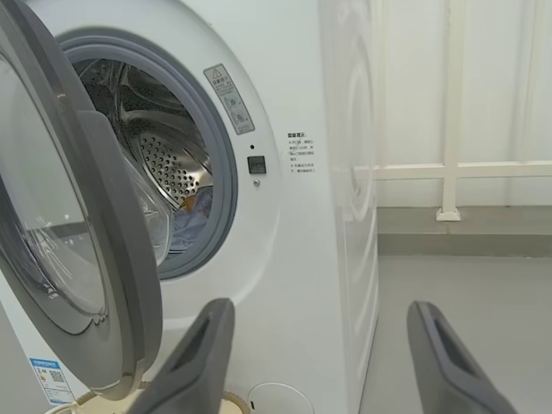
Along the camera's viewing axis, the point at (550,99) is 109.9cm out.
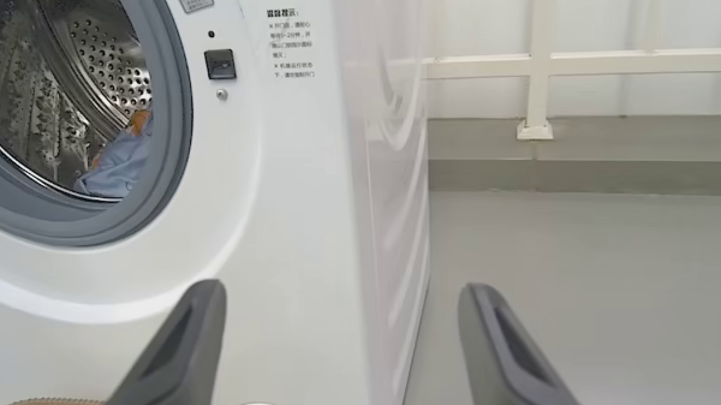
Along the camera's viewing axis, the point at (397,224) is 57.9cm out.
